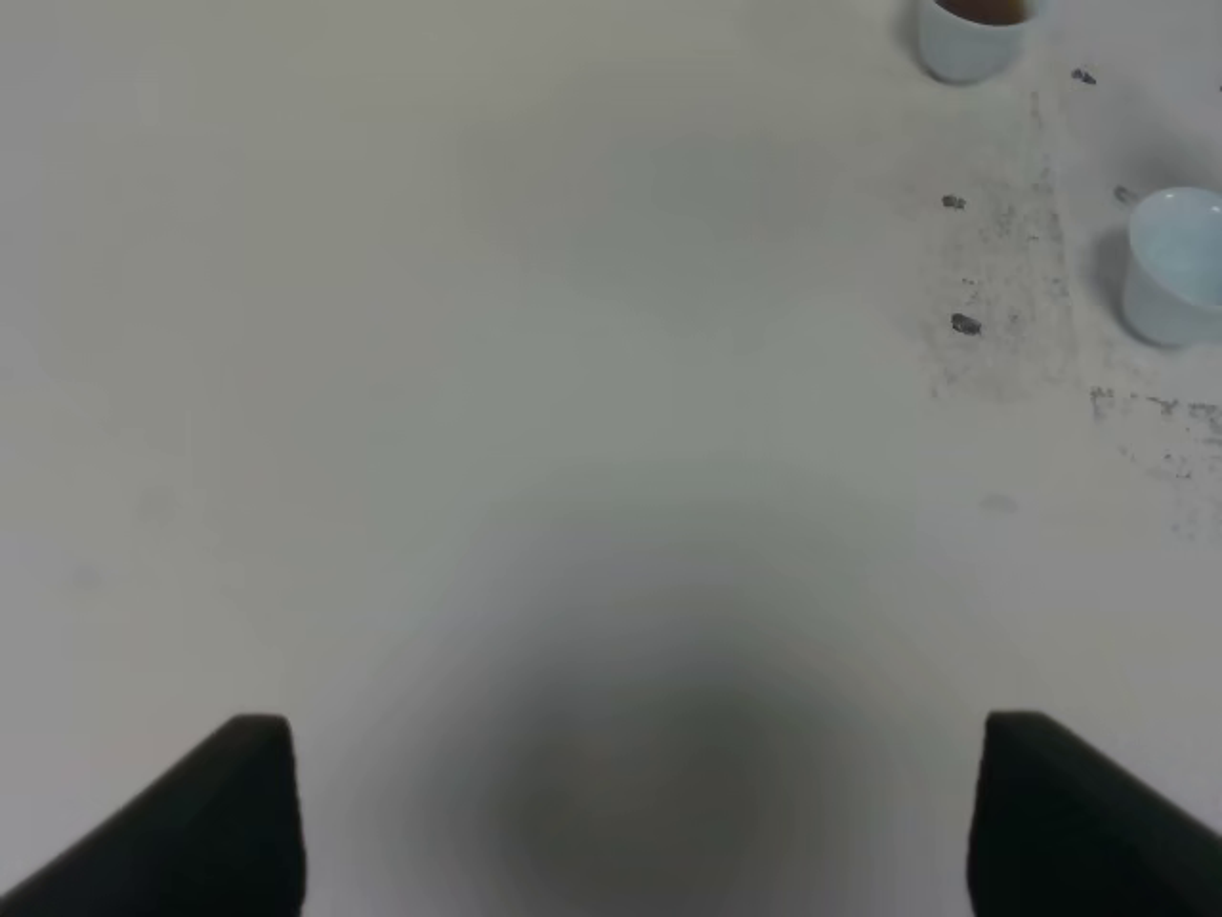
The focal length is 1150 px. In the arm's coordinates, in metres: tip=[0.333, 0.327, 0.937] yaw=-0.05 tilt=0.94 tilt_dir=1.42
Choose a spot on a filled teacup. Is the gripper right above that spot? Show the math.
Filled teacup: pixel (969, 46)
Spot straight below the gripper: below the image
Error right in the image ≈ 0.159 m
Error up in the image ≈ 0.337 m
Image right, in the arm's axes = (cos(yaw), sin(yaw)) = (cos(-0.05), sin(-0.05)) = (0.999, -0.050)
Image up, in the arm's axes = (-sin(yaw), cos(yaw)) = (0.050, 0.999)
Move = error right · image right + error up · image up = 0.159 · (0.999, -0.050) + 0.337 · (0.050, 0.999) = (0.176, 0.329) m
New position = tip + move = (0.333, 0.327) + (0.176, 0.329) = (0.509, 0.656) m
Length of the move = √(0.176² + 0.329²) = 0.373 m
Lined up (within 0.02 m)? 0.373 ≥ 0.02, so no
